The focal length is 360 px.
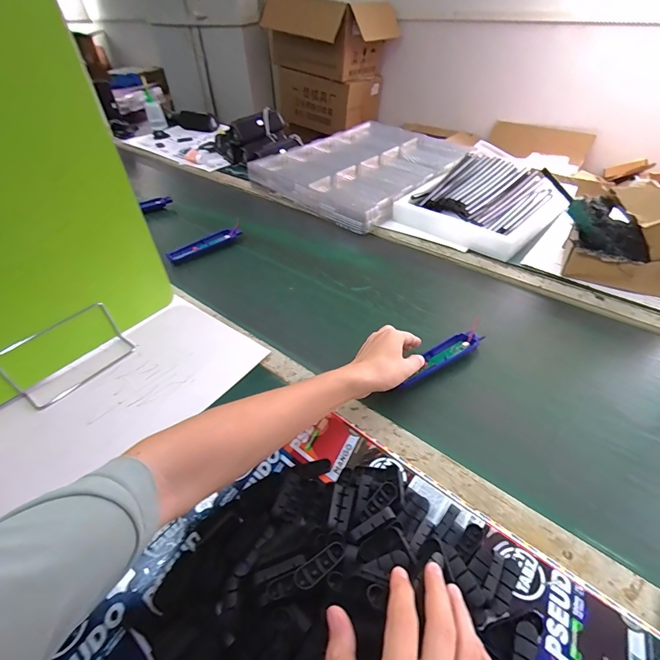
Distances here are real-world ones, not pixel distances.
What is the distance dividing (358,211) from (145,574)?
77.9cm

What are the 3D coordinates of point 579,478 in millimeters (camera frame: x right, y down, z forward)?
(316, 189, 454)

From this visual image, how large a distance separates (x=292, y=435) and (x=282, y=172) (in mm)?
885

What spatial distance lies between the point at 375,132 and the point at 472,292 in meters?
0.810

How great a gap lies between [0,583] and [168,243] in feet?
2.912

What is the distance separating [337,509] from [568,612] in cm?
21.5

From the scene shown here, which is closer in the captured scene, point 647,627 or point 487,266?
point 647,627

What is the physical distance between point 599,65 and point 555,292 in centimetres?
198.9

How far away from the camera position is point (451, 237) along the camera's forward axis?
2.469ft

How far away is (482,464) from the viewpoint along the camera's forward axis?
48.7cm

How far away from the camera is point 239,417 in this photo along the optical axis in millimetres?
331

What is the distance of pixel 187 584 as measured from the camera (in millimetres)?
321

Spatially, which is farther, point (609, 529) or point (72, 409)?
point (72, 409)

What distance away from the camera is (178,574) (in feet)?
1.080

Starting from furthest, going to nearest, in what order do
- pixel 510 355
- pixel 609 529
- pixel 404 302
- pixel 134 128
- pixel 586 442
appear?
pixel 134 128 → pixel 404 302 → pixel 510 355 → pixel 586 442 → pixel 609 529

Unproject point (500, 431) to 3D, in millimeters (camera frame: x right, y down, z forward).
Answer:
(243, 144, 510)

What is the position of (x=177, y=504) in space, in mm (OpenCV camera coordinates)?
(-127, 145, 298)

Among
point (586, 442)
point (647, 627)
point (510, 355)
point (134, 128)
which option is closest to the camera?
point (647, 627)

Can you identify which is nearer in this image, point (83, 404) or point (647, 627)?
point (647, 627)

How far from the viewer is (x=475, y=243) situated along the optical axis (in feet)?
2.400

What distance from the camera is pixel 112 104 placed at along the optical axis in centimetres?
144.7

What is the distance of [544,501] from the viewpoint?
44.9 centimetres

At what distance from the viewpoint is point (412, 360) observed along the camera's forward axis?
0.476 metres
